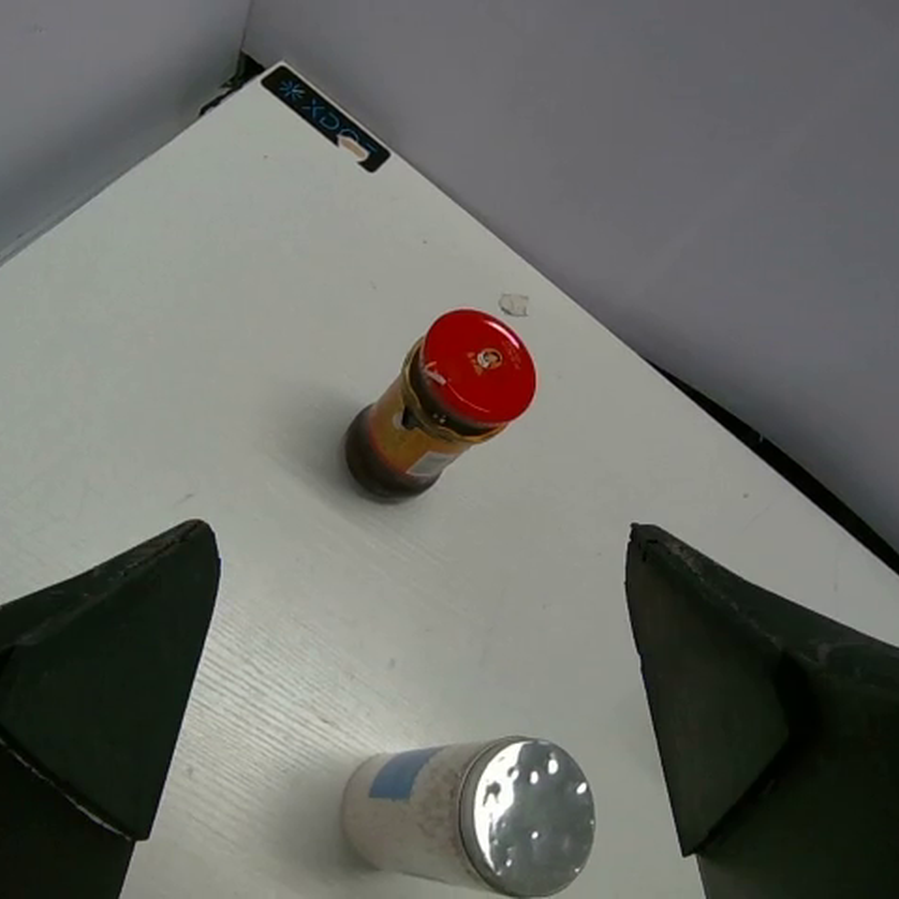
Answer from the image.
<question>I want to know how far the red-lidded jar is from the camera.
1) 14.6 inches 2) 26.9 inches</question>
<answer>1)</answer>
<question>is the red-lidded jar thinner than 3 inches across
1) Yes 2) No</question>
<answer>1)</answer>
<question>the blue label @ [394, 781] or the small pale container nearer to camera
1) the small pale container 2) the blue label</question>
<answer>1)</answer>
